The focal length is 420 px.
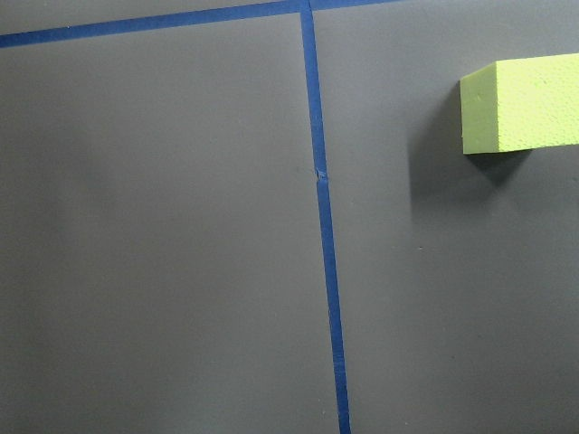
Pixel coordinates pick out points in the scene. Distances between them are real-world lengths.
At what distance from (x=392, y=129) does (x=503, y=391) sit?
9.80 inches

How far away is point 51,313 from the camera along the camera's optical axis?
36.2 centimetres

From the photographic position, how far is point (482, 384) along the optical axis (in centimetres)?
36.8

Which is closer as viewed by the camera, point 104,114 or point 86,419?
point 104,114

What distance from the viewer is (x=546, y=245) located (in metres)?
0.35

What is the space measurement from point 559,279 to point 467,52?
0.669 ft

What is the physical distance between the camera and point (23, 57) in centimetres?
33.3

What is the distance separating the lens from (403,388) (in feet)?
1.21

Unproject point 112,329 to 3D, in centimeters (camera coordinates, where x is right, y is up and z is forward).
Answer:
(-15.3, -9.5, 36.4)

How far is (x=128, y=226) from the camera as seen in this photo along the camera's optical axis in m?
0.35

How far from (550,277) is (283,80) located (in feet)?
0.91

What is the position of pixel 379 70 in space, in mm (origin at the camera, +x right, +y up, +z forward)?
(71, 117, 333)

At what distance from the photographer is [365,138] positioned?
1.116ft

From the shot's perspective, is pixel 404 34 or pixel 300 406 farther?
pixel 300 406

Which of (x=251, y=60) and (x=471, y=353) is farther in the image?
(x=471, y=353)

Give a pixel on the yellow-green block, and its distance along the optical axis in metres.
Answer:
[523, 103], 0.275 metres

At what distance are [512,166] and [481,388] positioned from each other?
0.635ft

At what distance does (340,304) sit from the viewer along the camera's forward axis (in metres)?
0.36
